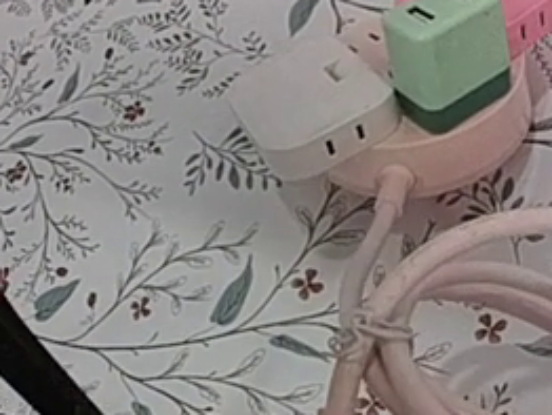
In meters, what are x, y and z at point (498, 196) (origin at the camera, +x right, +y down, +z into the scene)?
(0.094, -0.005, 0.296)

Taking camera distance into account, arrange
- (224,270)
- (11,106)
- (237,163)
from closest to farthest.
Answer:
1. (224,270)
2. (237,163)
3. (11,106)

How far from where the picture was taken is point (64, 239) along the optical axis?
39.0 cm

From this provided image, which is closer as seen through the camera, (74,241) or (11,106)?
(74,241)

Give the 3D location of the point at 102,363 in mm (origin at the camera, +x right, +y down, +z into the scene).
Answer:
(-85, 75, 339)

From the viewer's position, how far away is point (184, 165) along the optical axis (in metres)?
0.377

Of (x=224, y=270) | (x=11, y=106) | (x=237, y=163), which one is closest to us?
(x=224, y=270)

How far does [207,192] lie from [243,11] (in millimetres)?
124

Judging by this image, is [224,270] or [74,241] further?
[74,241]

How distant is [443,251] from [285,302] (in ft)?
0.483

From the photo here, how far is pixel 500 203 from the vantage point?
0.294 meters

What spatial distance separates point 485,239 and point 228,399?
6.47 inches

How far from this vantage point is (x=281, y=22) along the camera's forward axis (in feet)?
1.316

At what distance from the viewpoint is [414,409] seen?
16.0cm

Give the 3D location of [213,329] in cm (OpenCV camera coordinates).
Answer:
(-2.8, 5.5, 32.2)

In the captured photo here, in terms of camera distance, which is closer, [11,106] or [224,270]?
[224,270]

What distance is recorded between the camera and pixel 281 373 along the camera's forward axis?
298 millimetres

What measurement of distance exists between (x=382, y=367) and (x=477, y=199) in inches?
5.92

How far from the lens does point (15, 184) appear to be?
1.418ft

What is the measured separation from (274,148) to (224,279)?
87 mm

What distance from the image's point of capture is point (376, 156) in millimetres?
276

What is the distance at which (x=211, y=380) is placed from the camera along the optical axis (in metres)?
0.310

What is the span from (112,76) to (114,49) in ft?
0.082
